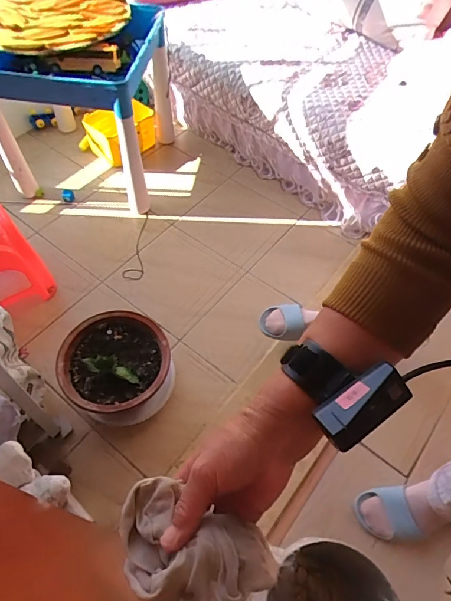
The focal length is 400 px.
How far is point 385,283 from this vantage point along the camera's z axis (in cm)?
31.9

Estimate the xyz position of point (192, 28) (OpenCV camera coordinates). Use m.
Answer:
(-0.114, -0.918, 1.362)

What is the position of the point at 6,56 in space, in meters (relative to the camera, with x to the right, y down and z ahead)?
(-0.543, -0.606, 0.975)

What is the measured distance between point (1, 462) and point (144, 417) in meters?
0.418

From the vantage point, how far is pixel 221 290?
1155 mm

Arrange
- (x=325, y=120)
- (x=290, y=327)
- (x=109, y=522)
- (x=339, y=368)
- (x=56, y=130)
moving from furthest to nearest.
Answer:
(x=56, y=130)
(x=325, y=120)
(x=290, y=327)
(x=109, y=522)
(x=339, y=368)

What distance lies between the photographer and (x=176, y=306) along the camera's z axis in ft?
3.647

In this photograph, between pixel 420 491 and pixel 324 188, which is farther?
pixel 324 188

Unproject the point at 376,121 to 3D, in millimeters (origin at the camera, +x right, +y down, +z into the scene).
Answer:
(435, -516, 1192)

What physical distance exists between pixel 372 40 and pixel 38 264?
131.8 cm

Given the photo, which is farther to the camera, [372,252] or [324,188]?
[324,188]

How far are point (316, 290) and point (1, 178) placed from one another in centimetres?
111.5

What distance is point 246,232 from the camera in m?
1.281

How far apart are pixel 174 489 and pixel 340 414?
0.494 feet

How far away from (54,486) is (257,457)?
1.059 feet

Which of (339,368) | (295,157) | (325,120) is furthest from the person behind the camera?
(295,157)

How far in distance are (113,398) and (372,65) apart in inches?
50.82

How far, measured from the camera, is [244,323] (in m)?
1.092

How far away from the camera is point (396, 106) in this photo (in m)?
1.227

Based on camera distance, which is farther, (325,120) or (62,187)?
(62,187)

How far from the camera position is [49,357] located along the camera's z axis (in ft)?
3.220

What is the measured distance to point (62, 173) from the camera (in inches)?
53.27

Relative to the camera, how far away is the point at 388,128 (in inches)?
46.70
